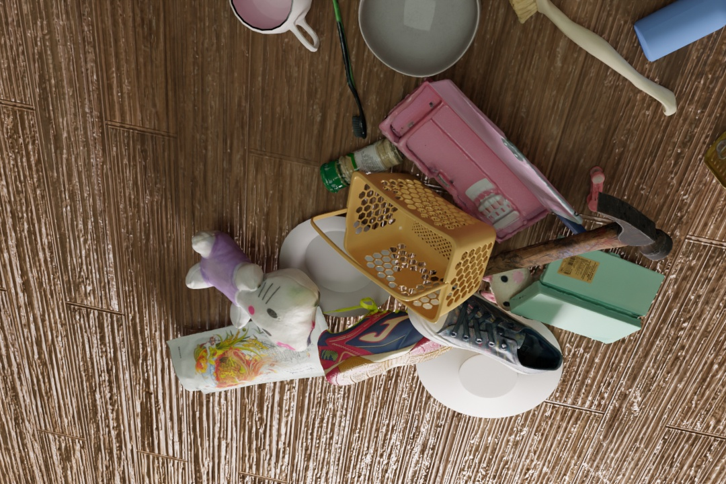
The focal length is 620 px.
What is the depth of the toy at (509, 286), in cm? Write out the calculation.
Endpoints: (529, 269), (498, 305)
True span ≈ 6.8 cm
Apparent span = √((529 - 498)² + (305 - 269)²) = 48 px
Distance from the camera = focal length · true span / apparent span = 620 · 6.8 / 48 = 87.8 cm
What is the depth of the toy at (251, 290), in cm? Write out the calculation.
Endpoints: (192, 266), (314, 326)
True span ≈ 19.6 cm
Apparent span = √((314 - 192)² + (326 - 266)²) = 136 px
Distance from the camera = focal length · true span / apparent span = 620 · 19.6 / 136 = 89.4 cm
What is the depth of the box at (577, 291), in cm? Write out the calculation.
Endpoints: (521, 291), (639, 330)
True span ≈ 17.0 cm
Apparent span = √((639 - 521)² + (330 - 291)²) = 124 px
Distance from the camera = focal length · true span / apparent span = 620 · 17.0 / 124 = 85.0 cm
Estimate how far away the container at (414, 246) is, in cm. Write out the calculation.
Endpoints: (349, 185), (478, 287)
True span ≈ 20.1 cm
Apparent span = √((478 - 349)² + (287 - 185)²) = 164 px
Distance from the camera = focal length · true span / apparent span = 620 · 20.1 / 164 = 76.0 cm
